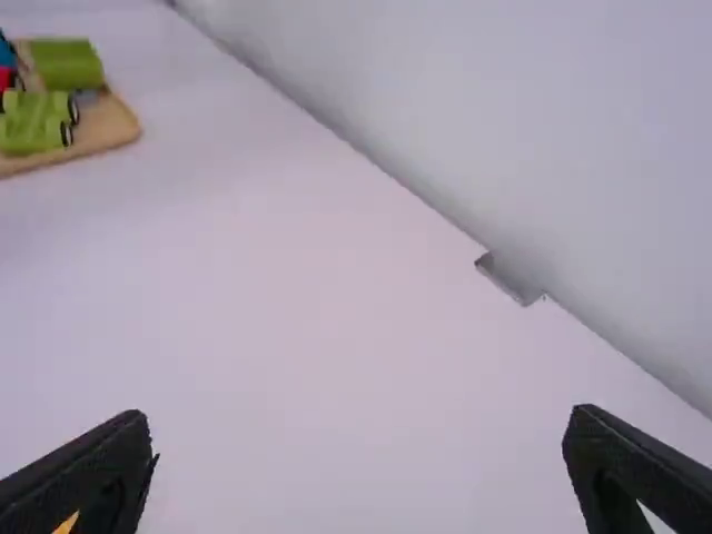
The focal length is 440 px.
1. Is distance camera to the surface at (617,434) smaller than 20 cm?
Yep.
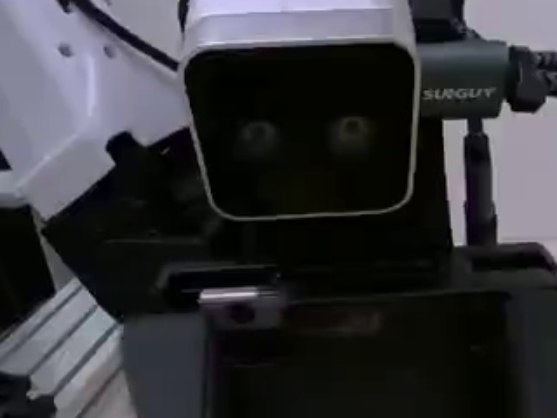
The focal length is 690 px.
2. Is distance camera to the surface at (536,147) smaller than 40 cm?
Nope.
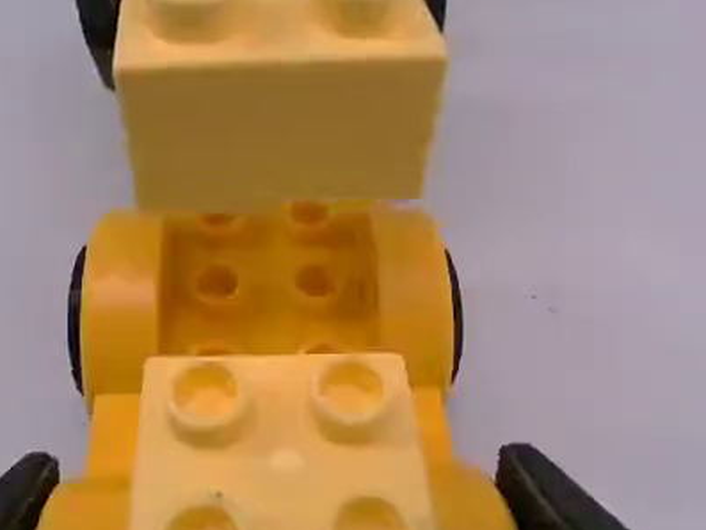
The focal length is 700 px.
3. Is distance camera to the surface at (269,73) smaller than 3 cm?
Nope.
